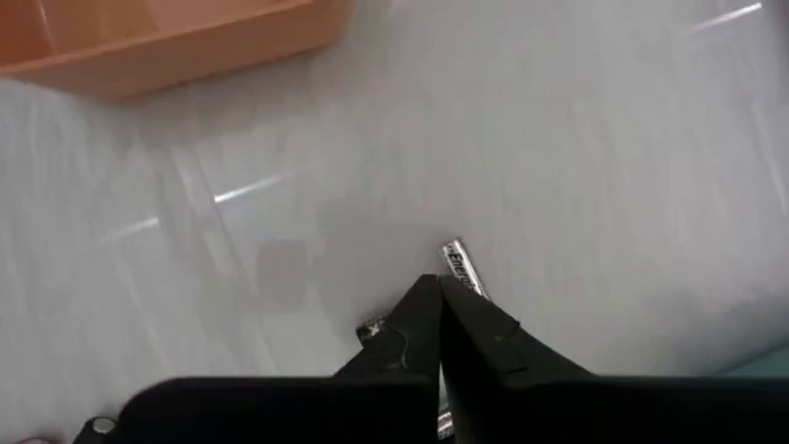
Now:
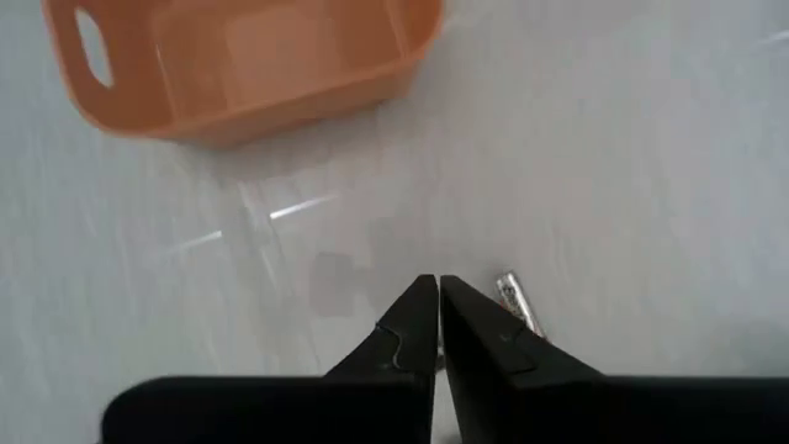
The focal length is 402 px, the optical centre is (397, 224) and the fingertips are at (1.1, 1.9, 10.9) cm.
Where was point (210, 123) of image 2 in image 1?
[96, 58]
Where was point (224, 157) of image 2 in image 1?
[128, 112]
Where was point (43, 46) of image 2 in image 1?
out of view
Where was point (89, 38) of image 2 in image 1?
out of view
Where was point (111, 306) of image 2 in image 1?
out of view
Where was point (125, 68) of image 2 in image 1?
out of view
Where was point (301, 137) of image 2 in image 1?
[223, 93]
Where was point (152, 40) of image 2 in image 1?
out of view
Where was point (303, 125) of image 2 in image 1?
[225, 78]
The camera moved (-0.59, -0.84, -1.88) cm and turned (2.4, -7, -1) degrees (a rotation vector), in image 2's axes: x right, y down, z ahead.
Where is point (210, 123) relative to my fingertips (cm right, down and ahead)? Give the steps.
In image 1: (96, 58)
Lens distortion: small
With the camera's turn undone = (96, 58) rotated by (-2.4, 7, 1) degrees = (173, 85)
Disparity in y = 85 - 123 = -38 px
Pixels from centre = 85 - 224 = -139 px
Depth = (focal length · move down - pixels from centre · move ahead) / disparity = (402 · (-0.84) - (-139) · (-1.88)) / (-38) = (-337.68 - 261.32) / (-38) = -599 / (-38) = 15.8 cm
Right of the camera = (x - centre x) · depth / focal length = (210 - 397) · 15.8 / 402 = -7.3 cm
Down from the camera = (y - centre y) · depth / focal length = (123 - 224) · 15.8 / 402 = -4.0 cm
From the fingertips = (right, down, depth) - fingertips = (-7.3, -4.0, 15.8) - (1.1, 1.9, 10.9) = (-8.4, -5.9, 4.9) cm
Between the fingers? no
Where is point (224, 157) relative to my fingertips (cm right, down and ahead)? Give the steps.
In image 1: (128, 112)
Lens distortion: small, but there's too little parallax to triangulate reliably
Depth by eye ≈ 22.3 cm
Right of the camera = (x - centre x) · depth / focal length = (224 - 397) · 22.3 / 402 = -9.6 cm
Down from the camera = (y - centre y) · depth / focal length = (157 - 224) · 22.3 / 402 = -3.7 cm
From the fingertips = (right, down, depth) - fingertips = (-9.6, -3.7, 22.3) - (1.1, 1.9, 10.9) = (-10.7, -5.6, 11.4) cm
Between the fingers? no
